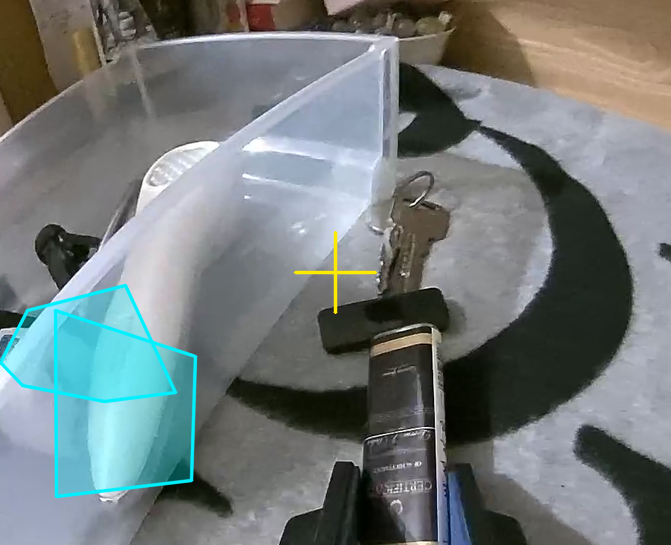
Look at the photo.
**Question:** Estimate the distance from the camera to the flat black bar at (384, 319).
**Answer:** 150 millimeters

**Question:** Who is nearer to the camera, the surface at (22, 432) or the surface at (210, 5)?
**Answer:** the surface at (22, 432)

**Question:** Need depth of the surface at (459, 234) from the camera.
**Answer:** 189 millimeters

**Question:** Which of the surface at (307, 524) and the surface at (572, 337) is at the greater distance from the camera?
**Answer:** the surface at (572, 337)

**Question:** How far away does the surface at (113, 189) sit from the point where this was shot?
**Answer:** 247 millimeters

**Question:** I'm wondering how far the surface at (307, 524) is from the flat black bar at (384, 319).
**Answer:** 76 millimeters

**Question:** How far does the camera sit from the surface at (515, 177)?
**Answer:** 216 millimeters

